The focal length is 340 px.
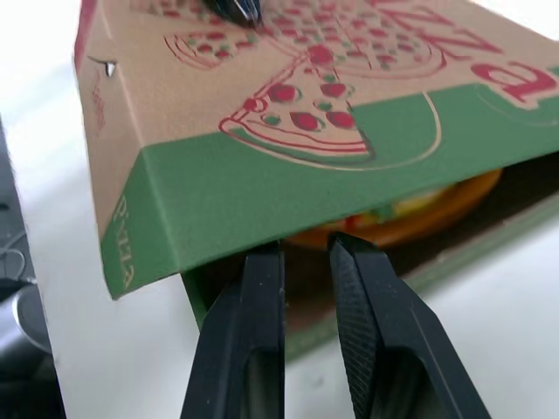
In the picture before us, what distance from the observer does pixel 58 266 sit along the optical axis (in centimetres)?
19.4

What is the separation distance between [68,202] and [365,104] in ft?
0.653

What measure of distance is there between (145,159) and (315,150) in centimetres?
5.0

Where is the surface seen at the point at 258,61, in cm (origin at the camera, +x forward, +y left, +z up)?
(14.1, 0.9, 6.3)

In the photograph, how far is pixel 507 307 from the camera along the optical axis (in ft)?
0.488

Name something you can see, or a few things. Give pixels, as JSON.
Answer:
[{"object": "pizza", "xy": [419, 205]}]

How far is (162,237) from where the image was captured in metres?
0.081

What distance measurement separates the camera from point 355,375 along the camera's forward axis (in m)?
0.073

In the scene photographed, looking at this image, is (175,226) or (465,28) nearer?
(175,226)

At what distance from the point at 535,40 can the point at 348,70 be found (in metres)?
0.127

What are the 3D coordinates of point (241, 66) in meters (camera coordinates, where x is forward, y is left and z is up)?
(0.136, 0.015, 0.059)

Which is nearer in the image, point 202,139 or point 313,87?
point 202,139

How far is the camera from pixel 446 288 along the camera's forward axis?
15.5 centimetres

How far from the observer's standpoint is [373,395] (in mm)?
65

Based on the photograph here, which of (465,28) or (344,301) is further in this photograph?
(465,28)

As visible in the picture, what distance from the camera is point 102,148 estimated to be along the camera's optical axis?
12.3 centimetres

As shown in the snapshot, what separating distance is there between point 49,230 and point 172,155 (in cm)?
16.3

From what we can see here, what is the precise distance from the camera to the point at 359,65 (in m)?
0.149
